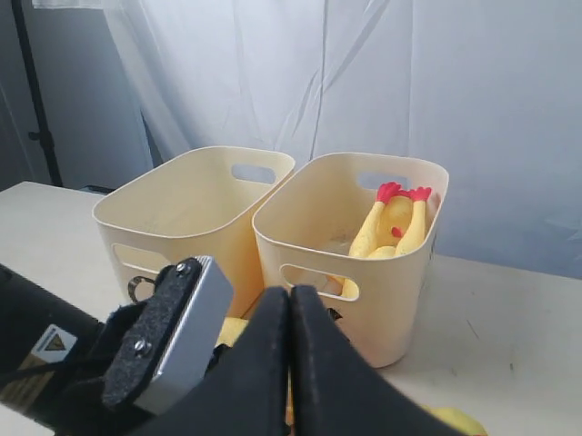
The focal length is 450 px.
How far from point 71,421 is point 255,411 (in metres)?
0.147

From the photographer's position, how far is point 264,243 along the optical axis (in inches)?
16.56

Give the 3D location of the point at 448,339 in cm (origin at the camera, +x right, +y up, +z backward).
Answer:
(17.0, -15.0, -48.3)

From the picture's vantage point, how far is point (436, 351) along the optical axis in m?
0.468

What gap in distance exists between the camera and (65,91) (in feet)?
3.587

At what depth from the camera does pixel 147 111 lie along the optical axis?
3.173ft

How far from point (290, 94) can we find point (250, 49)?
0.324 ft

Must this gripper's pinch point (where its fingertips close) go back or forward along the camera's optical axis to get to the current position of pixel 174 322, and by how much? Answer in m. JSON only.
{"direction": "forward", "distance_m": 0.048}

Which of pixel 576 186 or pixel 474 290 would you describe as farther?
pixel 576 186

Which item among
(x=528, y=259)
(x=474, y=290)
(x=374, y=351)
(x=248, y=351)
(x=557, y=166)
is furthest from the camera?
(x=528, y=259)

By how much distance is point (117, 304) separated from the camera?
57.6 cm

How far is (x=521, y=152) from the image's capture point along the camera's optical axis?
63.3 centimetres

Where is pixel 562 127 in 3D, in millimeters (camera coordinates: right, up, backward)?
(360, 95, -597)

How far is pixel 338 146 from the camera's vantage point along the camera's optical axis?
75.5cm

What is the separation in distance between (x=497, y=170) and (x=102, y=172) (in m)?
0.958

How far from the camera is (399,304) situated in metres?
0.411

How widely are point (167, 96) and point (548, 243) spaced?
72.6cm

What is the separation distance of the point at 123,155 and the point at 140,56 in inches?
12.01

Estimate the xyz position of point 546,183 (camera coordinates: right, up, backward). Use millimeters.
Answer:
(363, 23, -638)

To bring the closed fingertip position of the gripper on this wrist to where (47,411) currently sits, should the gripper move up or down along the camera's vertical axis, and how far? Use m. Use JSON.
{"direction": "down", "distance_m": 0.052}

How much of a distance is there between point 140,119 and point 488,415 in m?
0.879

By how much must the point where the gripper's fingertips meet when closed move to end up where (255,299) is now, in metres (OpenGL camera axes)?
(-0.041, -0.089, -0.423)

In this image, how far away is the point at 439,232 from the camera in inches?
29.41

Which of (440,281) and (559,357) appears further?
(440,281)

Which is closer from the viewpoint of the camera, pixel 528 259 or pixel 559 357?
pixel 559 357

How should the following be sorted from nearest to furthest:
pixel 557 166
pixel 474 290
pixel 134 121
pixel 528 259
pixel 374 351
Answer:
pixel 374 351 < pixel 474 290 < pixel 557 166 < pixel 528 259 < pixel 134 121

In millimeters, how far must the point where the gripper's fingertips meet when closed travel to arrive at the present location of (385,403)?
56
